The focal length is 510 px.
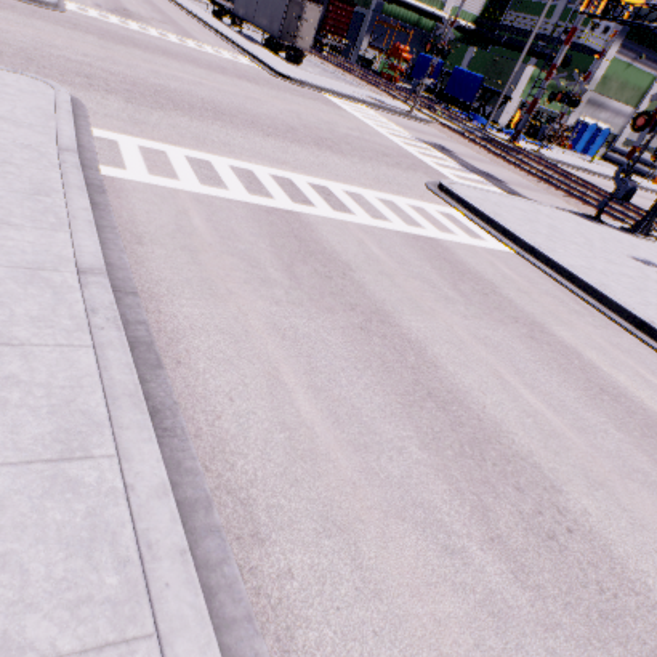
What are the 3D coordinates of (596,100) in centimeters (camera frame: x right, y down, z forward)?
(2569, -2171, 5741)

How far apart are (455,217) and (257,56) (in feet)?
76.9

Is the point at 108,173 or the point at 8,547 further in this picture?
the point at 108,173

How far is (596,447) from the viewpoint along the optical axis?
23.5 feet

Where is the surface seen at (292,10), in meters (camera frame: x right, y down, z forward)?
(-2.94, -22.18, 39.71)

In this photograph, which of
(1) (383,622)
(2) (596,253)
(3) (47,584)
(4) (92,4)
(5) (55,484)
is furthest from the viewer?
(4) (92,4)

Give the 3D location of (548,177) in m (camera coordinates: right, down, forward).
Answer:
(11.57, -7.83, 30.66)

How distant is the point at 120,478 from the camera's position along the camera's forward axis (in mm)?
3550

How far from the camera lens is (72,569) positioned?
2838 mm

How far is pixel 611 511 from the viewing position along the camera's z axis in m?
5.99

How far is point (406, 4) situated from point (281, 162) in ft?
176

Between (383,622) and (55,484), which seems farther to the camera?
(383,622)

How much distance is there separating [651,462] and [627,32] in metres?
59.2

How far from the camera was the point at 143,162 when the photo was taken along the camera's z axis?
1065cm

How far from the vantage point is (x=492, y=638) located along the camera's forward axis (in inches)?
154

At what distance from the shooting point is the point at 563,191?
27328 mm

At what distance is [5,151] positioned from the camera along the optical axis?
7964mm

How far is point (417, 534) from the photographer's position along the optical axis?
180 inches

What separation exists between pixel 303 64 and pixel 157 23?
14292mm

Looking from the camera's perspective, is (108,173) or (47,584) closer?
(47,584)

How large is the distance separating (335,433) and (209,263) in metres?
3.67

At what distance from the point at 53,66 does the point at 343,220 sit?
1021 centimetres

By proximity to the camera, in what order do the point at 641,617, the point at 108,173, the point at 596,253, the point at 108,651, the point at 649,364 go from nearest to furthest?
the point at 108,651 < the point at 641,617 < the point at 108,173 < the point at 649,364 < the point at 596,253
